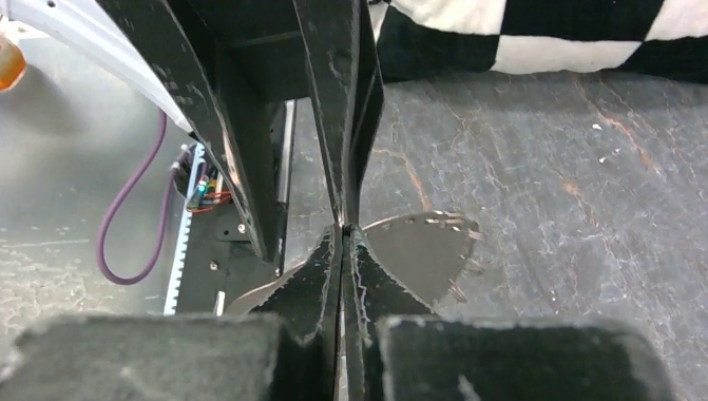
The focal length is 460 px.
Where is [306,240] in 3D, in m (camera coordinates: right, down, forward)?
(-0.056, 0.046, 0.534)

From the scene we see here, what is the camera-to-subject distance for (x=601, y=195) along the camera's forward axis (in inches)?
20.60

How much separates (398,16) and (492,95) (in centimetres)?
16.5

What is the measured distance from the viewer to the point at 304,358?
0.146ft

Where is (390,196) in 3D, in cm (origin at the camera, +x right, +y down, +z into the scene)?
(4.4, -0.5, 54.5)

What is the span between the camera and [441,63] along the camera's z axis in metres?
0.542

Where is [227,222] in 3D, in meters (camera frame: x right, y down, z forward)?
(-0.150, 0.025, 0.539)

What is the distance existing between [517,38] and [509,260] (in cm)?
23.9

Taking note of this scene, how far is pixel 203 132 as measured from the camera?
0.171 m

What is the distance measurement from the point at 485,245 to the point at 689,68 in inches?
12.88

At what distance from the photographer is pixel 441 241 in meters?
0.515

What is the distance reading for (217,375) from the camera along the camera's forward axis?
0.031 meters

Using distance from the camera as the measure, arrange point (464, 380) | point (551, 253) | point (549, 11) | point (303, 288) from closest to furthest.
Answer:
1. point (464, 380)
2. point (303, 288)
3. point (549, 11)
4. point (551, 253)

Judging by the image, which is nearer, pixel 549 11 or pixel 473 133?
pixel 549 11

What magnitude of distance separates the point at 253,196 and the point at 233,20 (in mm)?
67

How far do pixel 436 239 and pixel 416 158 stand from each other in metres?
0.107

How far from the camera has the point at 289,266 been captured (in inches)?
20.45

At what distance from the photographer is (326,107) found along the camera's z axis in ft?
0.532

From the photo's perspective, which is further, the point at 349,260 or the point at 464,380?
the point at 349,260

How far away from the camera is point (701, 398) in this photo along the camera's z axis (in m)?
0.433

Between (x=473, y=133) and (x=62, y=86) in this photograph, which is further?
(x=62, y=86)

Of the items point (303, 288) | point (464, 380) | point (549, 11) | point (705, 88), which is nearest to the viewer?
point (464, 380)
